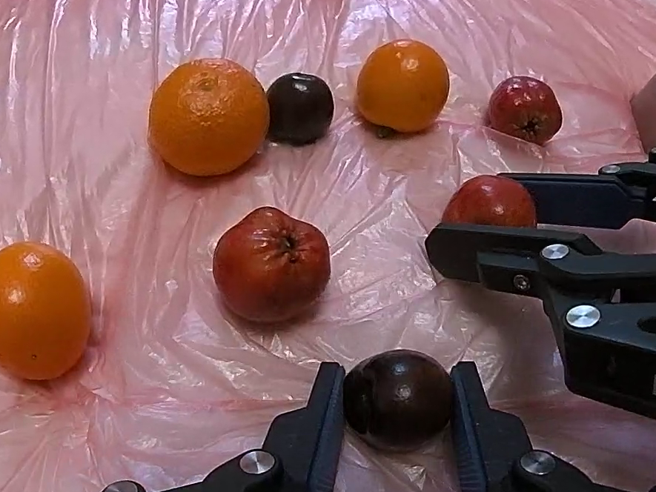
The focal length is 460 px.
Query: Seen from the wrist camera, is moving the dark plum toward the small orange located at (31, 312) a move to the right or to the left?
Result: left
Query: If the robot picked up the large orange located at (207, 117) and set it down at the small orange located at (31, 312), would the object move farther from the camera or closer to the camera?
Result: closer
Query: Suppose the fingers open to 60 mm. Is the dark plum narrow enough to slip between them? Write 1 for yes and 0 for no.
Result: 1
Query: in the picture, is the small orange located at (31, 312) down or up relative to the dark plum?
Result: up
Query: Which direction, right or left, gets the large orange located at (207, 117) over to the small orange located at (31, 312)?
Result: left
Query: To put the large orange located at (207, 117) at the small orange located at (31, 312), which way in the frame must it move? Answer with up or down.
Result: down
